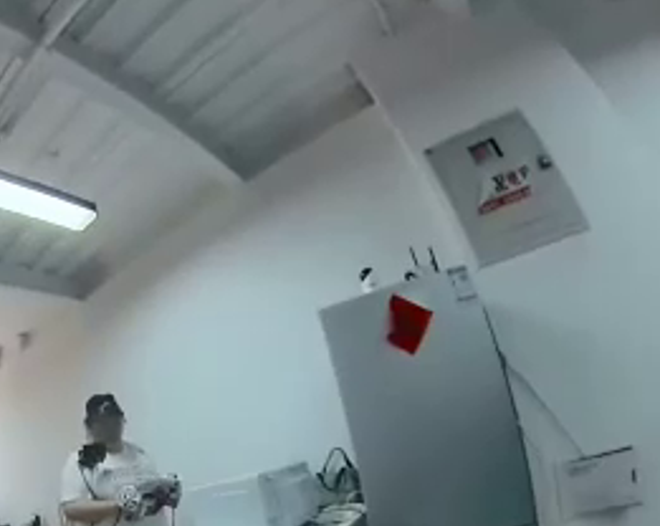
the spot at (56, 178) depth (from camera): 1.98m
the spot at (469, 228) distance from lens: 1.74m
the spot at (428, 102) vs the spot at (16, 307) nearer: The spot at (428, 102)
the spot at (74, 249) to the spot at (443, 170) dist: 2.44m
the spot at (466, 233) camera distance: 1.74m
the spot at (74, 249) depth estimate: 2.53m
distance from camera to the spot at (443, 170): 1.86m
